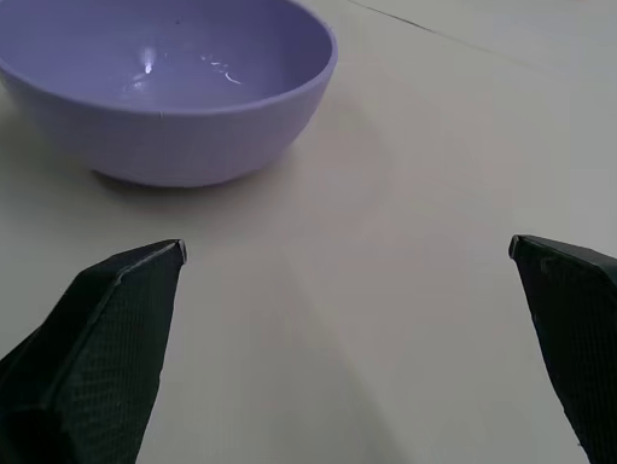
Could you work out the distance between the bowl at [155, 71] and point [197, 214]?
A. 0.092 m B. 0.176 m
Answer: A
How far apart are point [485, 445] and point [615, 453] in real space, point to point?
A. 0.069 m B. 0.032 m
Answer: A
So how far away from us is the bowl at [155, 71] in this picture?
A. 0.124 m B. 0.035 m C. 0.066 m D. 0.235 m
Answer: D
